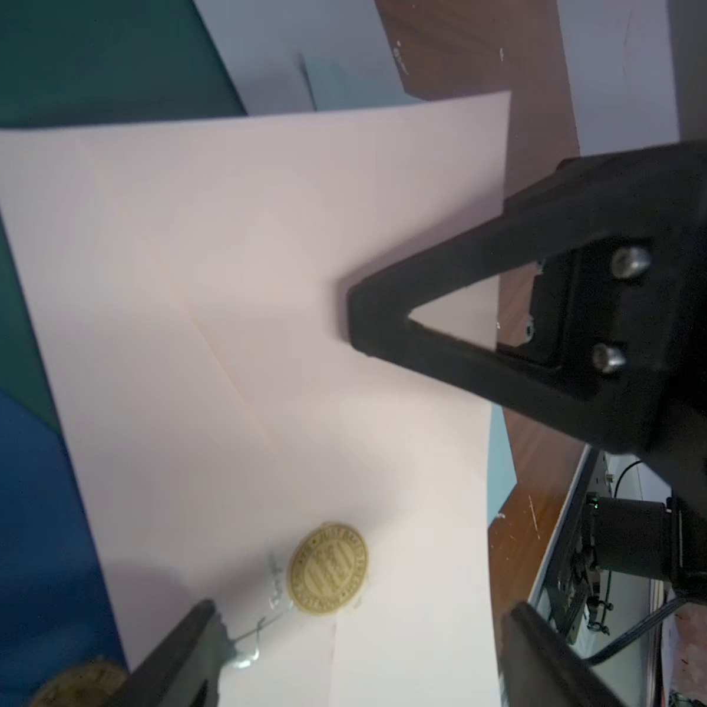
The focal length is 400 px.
Prompt: If a laser pointer's dot moved from the cream envelope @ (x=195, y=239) to the gold seal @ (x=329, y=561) on a screen displaying this picture, would it travel left or right?
Response: Right.

Prompt: Pushing it away from the image centre, which direction does the cream envelope go: right or left?
Response: Left.

Prompt: Which of the gold seal or the cream envelope would a wiper moving upward from the image's bottom border reach sooner?
Response: The gold seal.

